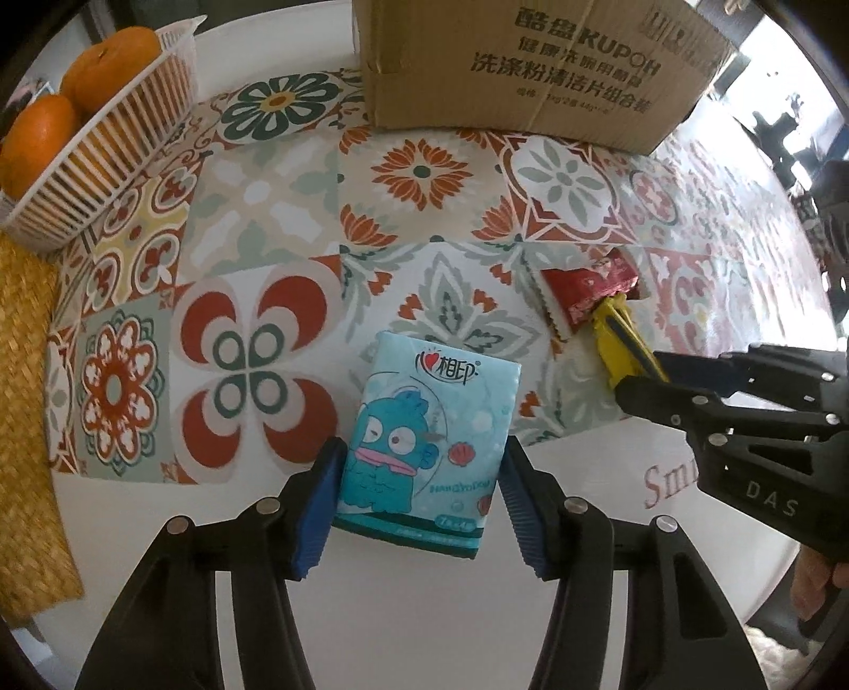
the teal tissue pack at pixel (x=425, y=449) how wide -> 0.049 m
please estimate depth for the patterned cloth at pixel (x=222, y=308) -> 0.133 m
